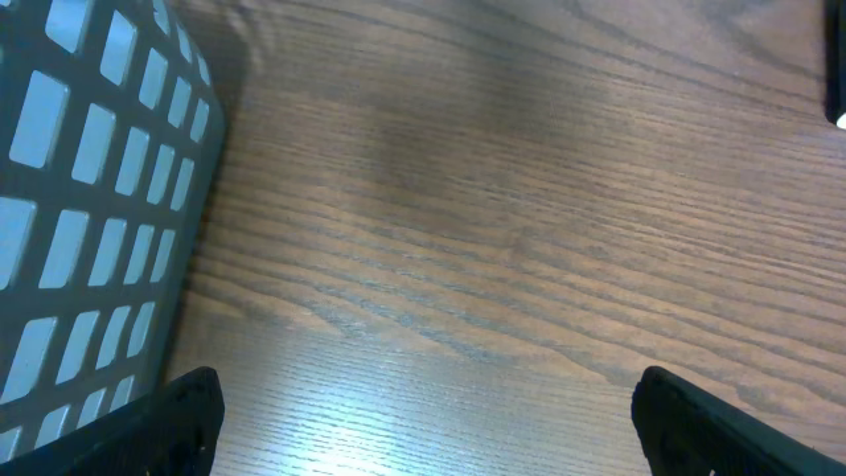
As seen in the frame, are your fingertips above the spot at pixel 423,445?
Yes.
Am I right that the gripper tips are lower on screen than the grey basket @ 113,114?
Yes.
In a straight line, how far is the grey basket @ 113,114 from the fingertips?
I estimate 0.14 m.
